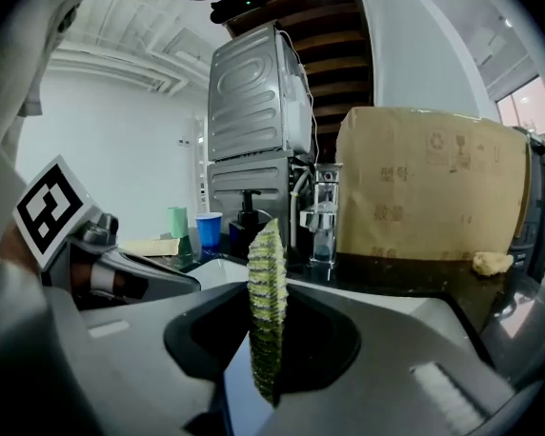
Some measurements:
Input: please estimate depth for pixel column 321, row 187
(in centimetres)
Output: 23.5 centimetres.
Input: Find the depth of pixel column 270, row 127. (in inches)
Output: 21.9 inches.
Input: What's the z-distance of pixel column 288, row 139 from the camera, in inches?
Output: 22.6 inches.
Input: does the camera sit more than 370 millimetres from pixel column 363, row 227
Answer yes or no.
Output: No.
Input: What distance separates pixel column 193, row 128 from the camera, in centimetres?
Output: 197.7 centimetres.
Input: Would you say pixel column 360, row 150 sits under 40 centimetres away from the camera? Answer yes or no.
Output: Yes.
